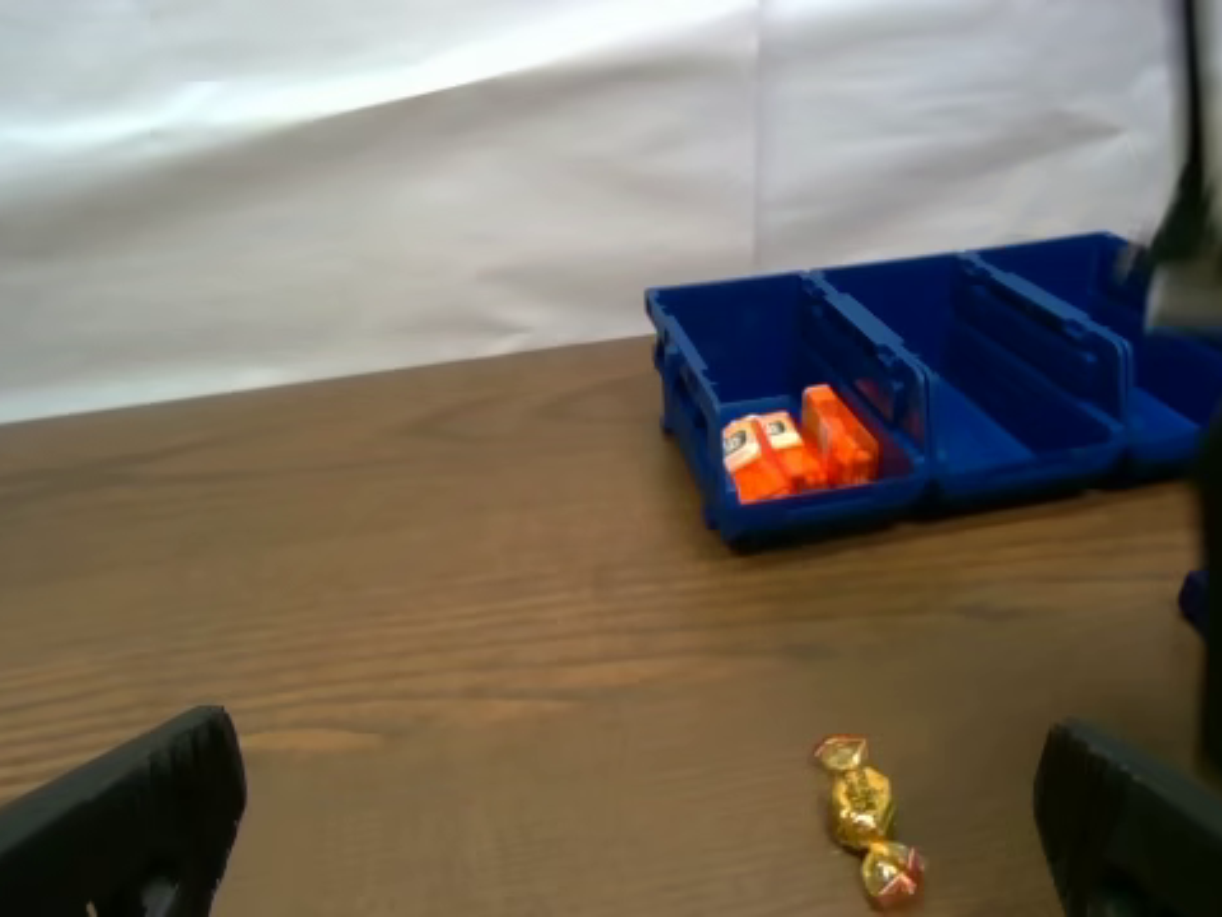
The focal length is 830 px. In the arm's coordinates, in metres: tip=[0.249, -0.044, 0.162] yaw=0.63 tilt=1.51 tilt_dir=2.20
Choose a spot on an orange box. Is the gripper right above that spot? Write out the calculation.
Orange box: at (846, 444)
Where the gripper would land: below the picture
Gap right in the picture: about 0.084 m
Gap up in the picture: about 0.292 m
Picture right, in the arm's axes = (cos(yaw), sin(yaw)) = (cos(0.63), sin(0.63)) = (0.808, 0.589)
Picture up, in the arm's axes = (-sin(yaw), cos(yaw)) = (-0.589, 0.808)
Move = gap right * picture right + gap up * picture up = 0.084 * (0.808, 0.589) + 0.292 * (-0.589, 0.808) = (-0.104, 0.285) m
Goal = tip + move = (0.249, -0.044) + (-0.104, 0.285) = (0.145, 0.241) m
Distance to move = sqrt((-0.104)^2 + 0.285^2) = 0.303 m
Lined up (within 0.02 m)? 0.303 >= 0.02, so no
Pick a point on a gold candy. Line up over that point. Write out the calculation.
Gold candy: at (861, 790)
Where the gripper would land: below the picture
Gap right in the picture: about 0.062 m
Gap up in the picture: about 0.116 m
Picture right, in the arm's axes = (cos(yaw), sin(yaw)) = (cos(0.63), sin(0.63)) = (0.808, 0.589)
Picture up, in the arm's axes = (-sin(yaw), cos(yaw)) = (-0.589, 0.808)
Move = gap right * picture right + gap up * picture up = 0.062 * (0.808, 0.589) + 0.116 * (-0.589, 0.808) = (-0.018, 0.130) m
Goal = tip + move = (0.249, -0.044) + (-0.018, 0.130) = (0.231, 0.086) m
Distance to move = sqrt((-0.018)^2 + 0.130^2) = 0.131 m
Lined up to begin with (within 0.02 m)? 0.131 >= 0.02, so no
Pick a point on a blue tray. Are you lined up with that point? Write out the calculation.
Blue tray: at (999, 370)
Where the gripper would land: below the picture
Gap right in the picture: about 0.184 m
Gap up in the picture: about 0.375 m
Picture right, in the arm's axes = (cos(yaw), sin(yaw)) = (cos(0.63), sin(0.63)) = (0.808, 0.589)
Picture up, in the arm's axes = (-sin(yaw), cos(yaw)) = (-0.589, 0.808)
Move = gap right * picture right + gap up * picture up = 0.184 * (0.808, 0.589) + 0.375 * (-0.589, 0.808) = (-0.072, 0.411) m
Goal = tip + move = (0.249, -0.044) + (-0.072, 0.411) = (0.177, 0.367) m
Distance to move = sqrt((-0.072)^2 + 0.411^2) = 0.417 m
Lined up (within 0.02 m)? 0.417 >= 0.02, so no
